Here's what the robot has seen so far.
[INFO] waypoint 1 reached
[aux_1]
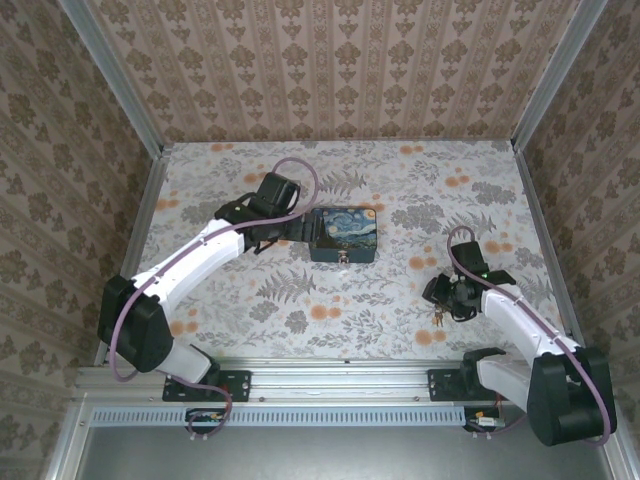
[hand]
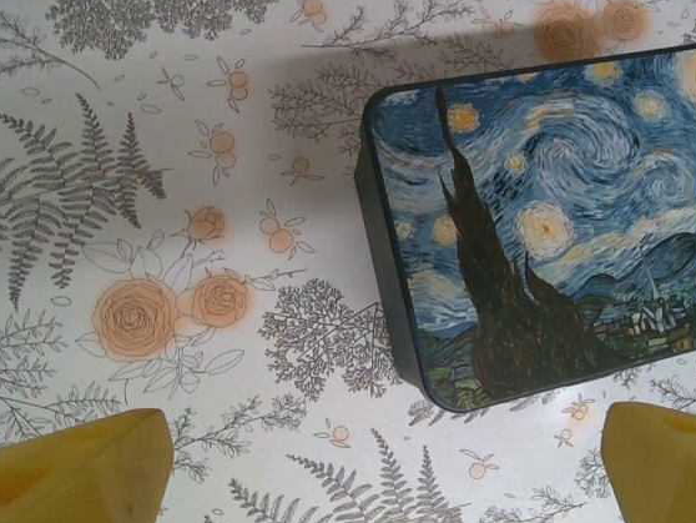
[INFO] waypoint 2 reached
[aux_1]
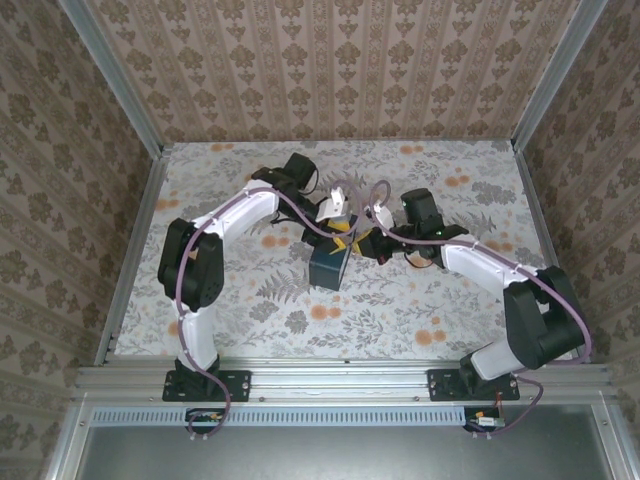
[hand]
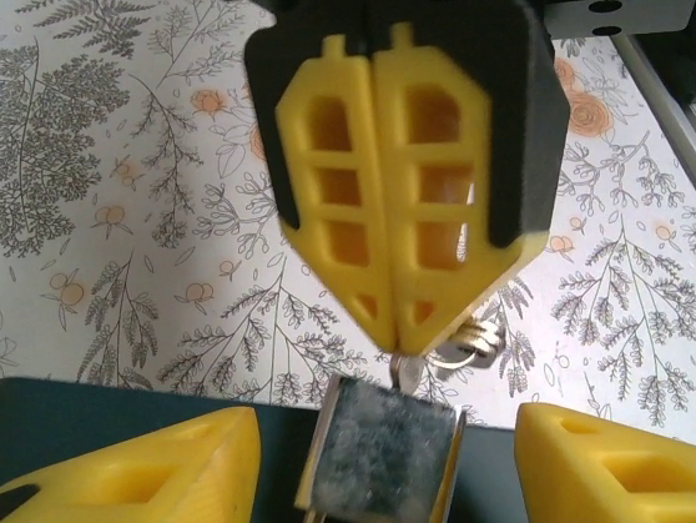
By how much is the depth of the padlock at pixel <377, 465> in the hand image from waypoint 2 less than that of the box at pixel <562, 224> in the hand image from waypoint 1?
3.9 inches.
